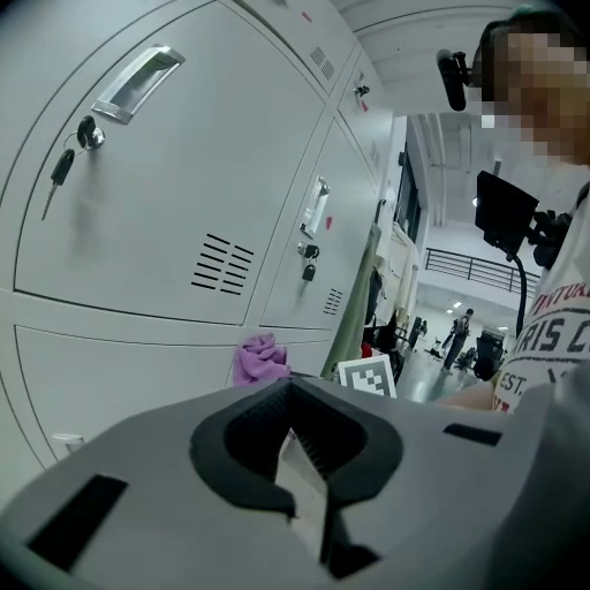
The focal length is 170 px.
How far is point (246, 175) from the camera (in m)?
0.185
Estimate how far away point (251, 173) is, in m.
0.188
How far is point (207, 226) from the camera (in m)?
0.173
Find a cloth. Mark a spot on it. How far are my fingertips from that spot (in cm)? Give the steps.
Where the fingertips would meet: at (301, 373), depth ≈ 11.0 cm
Cloth: at (262, 356), depth ≈ 23.1 cm
Ahead = object depth - fingertip depth = 23.1 - 11.0 = 12.1 cm
Right of the fingertips ≈ -4.6 cm
Down from the fingertips ≈ 3.4 cm
Distance = √(ahead² + right² + down²) = √(12.1² + (-4.6)² + 3.4²) = 13.4 cm
